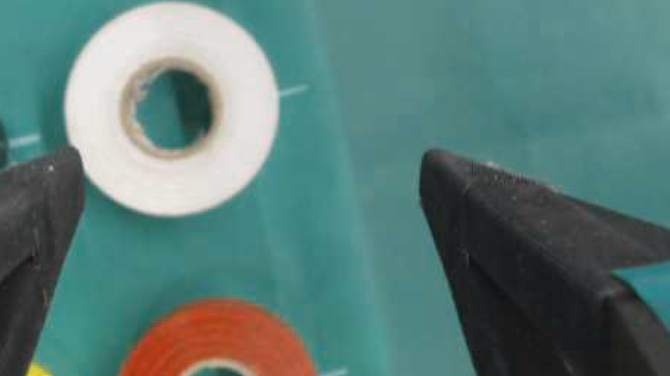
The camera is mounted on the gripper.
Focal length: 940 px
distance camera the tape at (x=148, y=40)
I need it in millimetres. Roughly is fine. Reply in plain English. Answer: The range from the camera to the tape at (x=148, y=40) is 346 mm.
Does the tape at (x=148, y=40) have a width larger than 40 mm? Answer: yes
